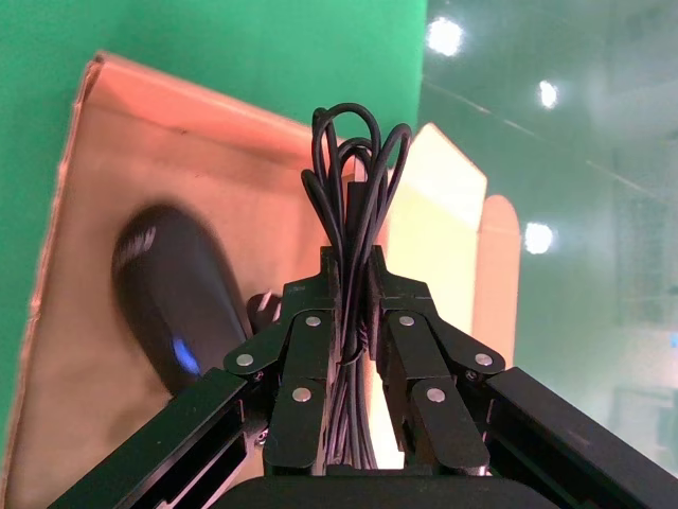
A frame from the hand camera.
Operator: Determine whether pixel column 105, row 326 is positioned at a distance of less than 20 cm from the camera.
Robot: No.
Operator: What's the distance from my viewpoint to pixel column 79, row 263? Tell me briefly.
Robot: 23.2 cm.
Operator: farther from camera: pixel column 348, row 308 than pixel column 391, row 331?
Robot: Yes.
